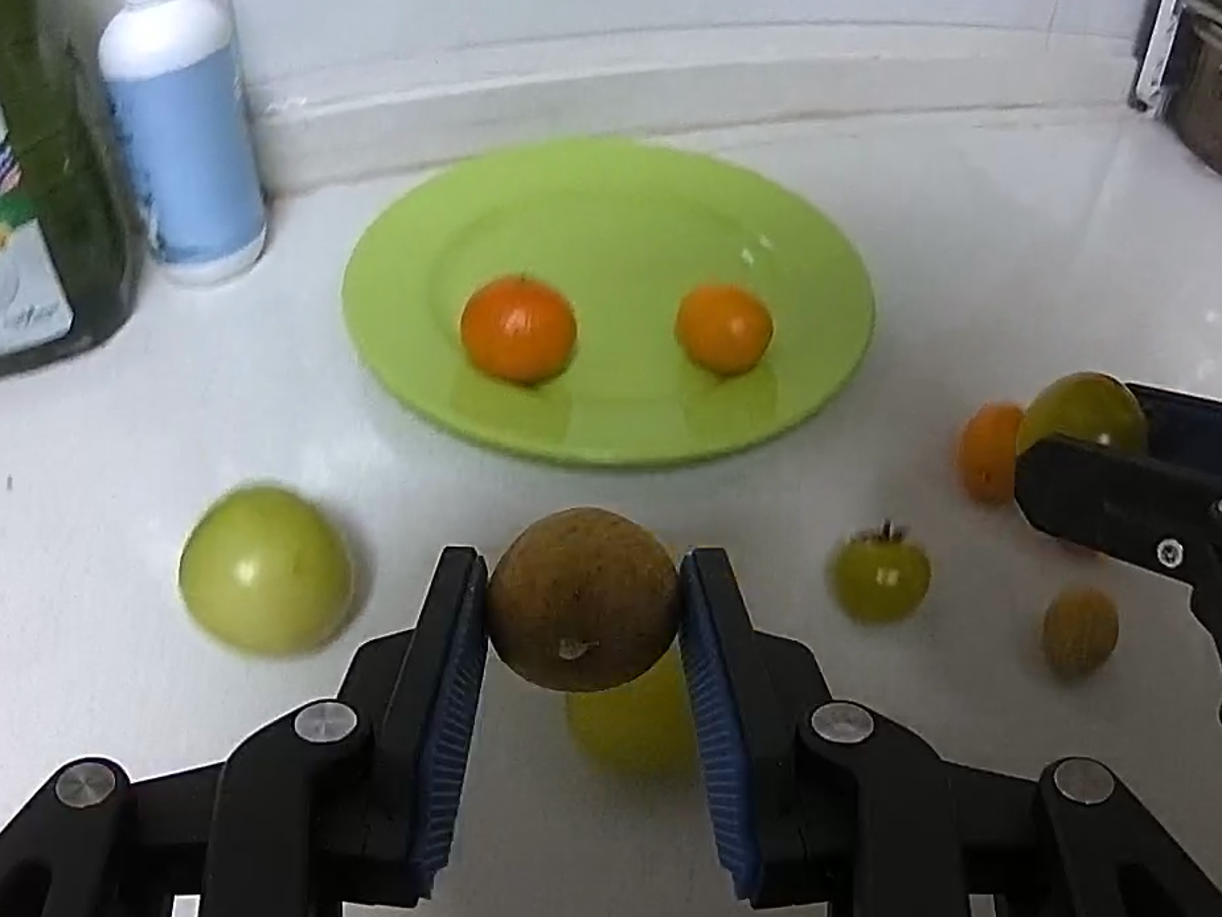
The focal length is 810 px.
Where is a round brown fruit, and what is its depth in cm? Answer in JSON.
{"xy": [585, 596], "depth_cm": 10.7}
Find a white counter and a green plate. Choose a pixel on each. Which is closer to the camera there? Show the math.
White counter: at (60, 523), depth ≈ 25.0 cm
Green plate: at (804, 248), depth ≈ 35.8 cm
Comparison: 25.0 < 35.8
Answer: white counter
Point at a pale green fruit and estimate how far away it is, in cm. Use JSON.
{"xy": [267, 565], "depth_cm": 19.6}
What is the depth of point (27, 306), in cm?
28.7
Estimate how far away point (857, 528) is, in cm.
25.9
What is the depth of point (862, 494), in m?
0.271
